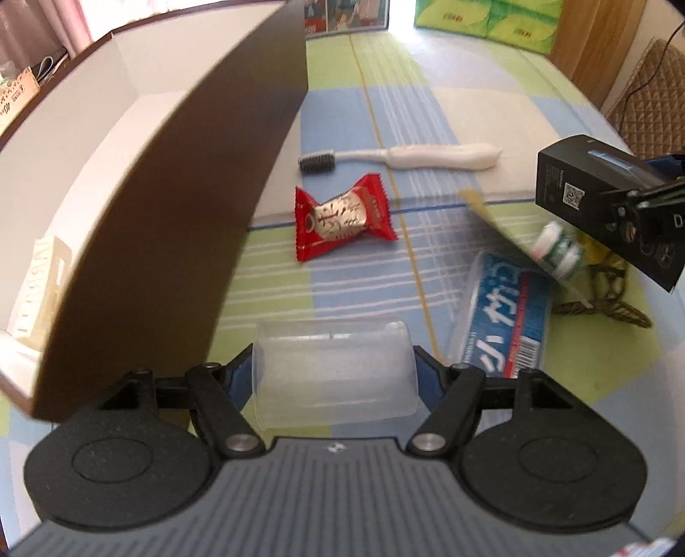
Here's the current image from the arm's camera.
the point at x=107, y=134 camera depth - 29.5 cm
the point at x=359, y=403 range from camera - 12.1 cm
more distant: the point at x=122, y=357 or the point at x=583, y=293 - the point at x=583, y=293
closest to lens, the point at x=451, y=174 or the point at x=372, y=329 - the point at x=372, y=329
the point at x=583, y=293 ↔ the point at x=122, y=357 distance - 28.7 cm
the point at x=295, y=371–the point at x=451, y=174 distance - 20.9 cm
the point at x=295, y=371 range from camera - 12.4 cm
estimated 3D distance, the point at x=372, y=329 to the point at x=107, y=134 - 39.3 cm
